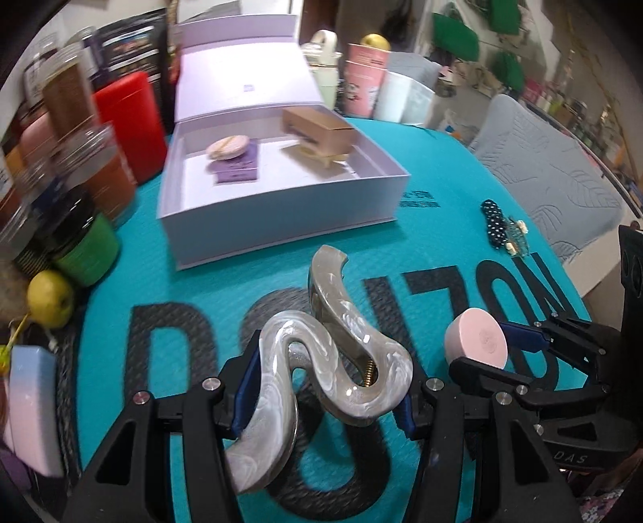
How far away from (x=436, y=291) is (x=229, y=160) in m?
0.271

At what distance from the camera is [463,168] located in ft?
1.231

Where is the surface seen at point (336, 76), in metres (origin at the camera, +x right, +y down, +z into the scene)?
(0.033, -0.387, 0.375)

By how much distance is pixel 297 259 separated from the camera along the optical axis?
0.688ft

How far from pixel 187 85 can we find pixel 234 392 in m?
0.417

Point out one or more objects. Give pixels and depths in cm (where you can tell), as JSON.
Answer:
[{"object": "purple packet", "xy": [235, 169], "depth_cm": 25.3}, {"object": "gold carton", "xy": [318, 131], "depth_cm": 25.2}, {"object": "teal mat", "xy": [442, 250], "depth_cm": 24.0}, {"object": "yellow-green fruit", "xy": [50, 298]}, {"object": "round puff", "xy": [227, 147], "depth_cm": 25.9}, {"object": "red container", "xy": [129, 125]}]

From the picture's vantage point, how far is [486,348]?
123 mm

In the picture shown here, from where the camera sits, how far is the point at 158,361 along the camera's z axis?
5.57 inches

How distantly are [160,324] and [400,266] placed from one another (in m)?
0.211

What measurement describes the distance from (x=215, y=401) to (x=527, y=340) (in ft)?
0.624

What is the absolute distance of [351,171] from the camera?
0.298 metres

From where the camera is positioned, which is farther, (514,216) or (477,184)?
(477,184)

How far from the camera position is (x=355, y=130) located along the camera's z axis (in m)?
0.257

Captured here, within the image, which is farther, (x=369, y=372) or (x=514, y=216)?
(x=514, y=216)

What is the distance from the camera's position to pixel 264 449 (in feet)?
0.211

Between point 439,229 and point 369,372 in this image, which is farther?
point 439,229

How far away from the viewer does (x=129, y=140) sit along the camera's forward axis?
0.662 ft

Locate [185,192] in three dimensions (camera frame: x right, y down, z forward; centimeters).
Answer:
(-15.7, -9.3, 24.6)
